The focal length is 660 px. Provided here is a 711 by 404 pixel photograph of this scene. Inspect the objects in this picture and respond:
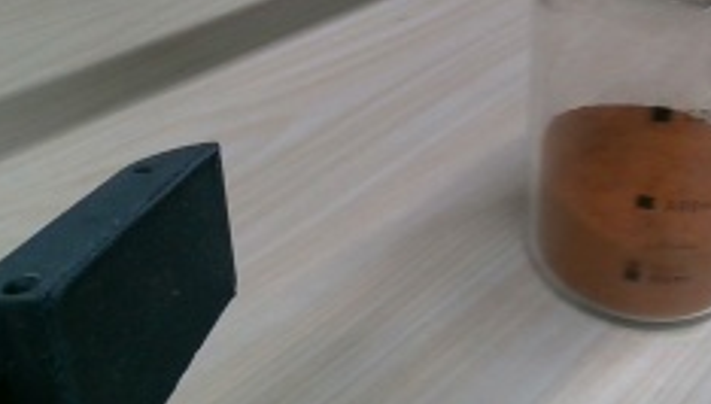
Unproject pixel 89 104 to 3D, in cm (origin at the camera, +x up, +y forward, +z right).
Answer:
(4.7, 33.2, -12.3)

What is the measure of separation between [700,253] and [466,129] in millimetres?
124

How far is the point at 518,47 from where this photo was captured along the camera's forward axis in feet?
1.067

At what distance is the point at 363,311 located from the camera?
21.2cm

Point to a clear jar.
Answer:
[673, 80]

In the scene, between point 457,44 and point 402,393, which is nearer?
point 402,393

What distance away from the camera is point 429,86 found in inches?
12.07

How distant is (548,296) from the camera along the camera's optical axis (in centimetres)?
20.3

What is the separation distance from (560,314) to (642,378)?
3.0 cm

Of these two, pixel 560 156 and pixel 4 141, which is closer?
pixel 560 156

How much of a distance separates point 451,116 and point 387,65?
0.057 meters

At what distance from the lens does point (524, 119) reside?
27.6 cm

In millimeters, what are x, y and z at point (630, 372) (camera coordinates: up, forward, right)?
(-48, 179, 77)

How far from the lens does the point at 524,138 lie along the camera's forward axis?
0.877ft

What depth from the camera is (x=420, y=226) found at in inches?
9.28

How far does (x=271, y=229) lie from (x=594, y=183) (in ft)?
0.396

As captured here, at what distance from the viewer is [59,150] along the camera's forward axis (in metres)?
0.306

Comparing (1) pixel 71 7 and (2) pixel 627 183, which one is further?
(1) pixel 71 7
